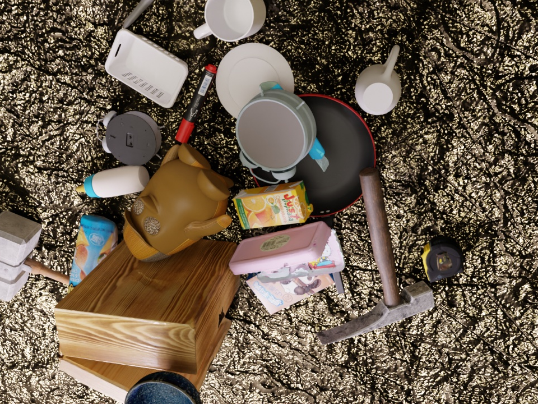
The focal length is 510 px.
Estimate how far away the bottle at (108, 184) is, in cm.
95.9
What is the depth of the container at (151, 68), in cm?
86.0
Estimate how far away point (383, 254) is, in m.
0.853
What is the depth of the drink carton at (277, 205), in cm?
86.0
